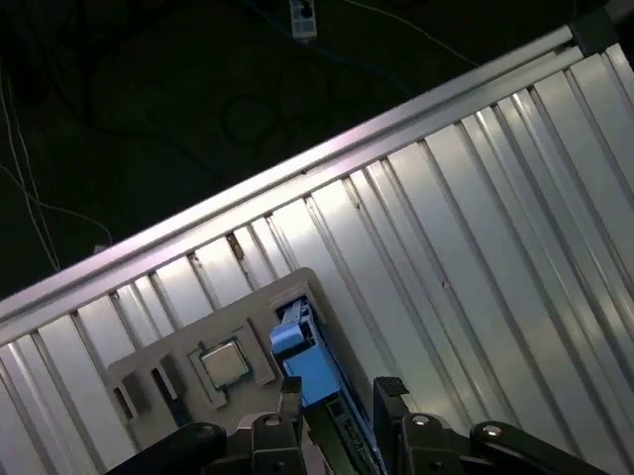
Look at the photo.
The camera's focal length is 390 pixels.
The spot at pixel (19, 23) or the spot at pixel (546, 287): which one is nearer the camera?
spot at pixel (546, 287)
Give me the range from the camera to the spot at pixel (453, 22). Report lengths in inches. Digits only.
48.7
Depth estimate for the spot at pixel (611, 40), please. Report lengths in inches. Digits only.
14.7
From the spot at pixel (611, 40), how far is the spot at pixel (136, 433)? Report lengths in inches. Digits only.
22.8
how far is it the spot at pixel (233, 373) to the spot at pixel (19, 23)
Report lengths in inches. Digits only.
56.2
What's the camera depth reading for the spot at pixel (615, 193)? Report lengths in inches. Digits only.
14.7
